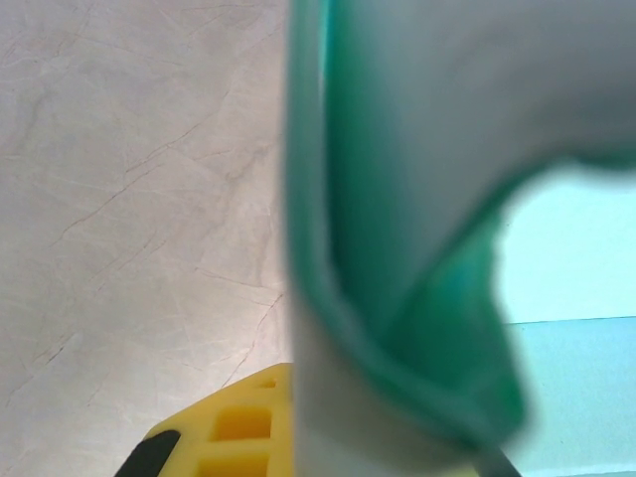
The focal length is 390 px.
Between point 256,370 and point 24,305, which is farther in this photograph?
point 256,370

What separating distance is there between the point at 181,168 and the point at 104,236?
0.194 ft

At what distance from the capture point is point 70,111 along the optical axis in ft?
0.692

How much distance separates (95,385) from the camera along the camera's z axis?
196mm

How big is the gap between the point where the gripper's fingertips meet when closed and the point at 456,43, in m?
0.143

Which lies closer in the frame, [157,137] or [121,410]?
[121,410]

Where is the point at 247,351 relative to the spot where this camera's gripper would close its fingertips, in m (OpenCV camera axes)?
(-0.040, 0.033, 0.146)

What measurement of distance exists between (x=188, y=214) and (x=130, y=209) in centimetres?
3.2

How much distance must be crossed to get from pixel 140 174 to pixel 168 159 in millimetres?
19

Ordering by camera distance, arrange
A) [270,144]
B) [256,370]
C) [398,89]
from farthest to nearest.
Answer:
[270,144] → [256,370] → [398,89]

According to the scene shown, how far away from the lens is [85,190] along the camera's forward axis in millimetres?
208

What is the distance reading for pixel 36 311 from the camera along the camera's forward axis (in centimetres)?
18.8

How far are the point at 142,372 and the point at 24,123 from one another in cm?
14.3

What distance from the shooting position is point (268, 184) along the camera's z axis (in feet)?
0.871

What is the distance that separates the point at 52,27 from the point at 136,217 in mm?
114

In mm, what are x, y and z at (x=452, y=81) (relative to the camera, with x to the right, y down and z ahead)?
(55, -62, 151)

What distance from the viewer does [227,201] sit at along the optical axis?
0.815 feet

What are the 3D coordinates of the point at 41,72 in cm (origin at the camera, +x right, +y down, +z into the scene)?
(-14.6, -9.0, 20.7)

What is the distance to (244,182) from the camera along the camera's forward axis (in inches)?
10.12

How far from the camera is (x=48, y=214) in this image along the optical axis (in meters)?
0.198

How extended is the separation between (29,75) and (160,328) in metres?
0.152

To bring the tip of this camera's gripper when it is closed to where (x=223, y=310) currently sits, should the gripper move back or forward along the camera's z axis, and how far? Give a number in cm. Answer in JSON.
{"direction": "forward", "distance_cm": 14.2}

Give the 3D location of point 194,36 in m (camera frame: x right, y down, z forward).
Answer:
(-0.078, -0.135, 0.256)

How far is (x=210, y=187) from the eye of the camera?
0.244 m

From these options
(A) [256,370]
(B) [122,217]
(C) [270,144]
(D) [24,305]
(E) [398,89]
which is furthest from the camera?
(C) [270,144]

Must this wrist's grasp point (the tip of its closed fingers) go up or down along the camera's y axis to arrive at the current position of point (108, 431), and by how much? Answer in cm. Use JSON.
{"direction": "down", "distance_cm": 6.2}
